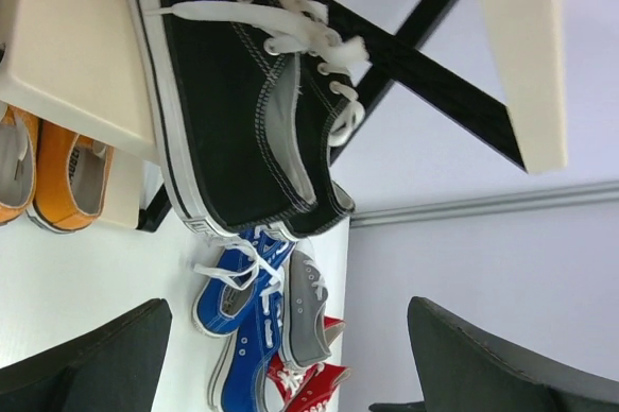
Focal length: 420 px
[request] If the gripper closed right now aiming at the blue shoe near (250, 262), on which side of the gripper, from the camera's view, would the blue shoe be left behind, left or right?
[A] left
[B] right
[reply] A
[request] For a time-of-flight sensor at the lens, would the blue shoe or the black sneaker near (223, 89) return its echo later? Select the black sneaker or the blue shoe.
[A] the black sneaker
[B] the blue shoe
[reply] B
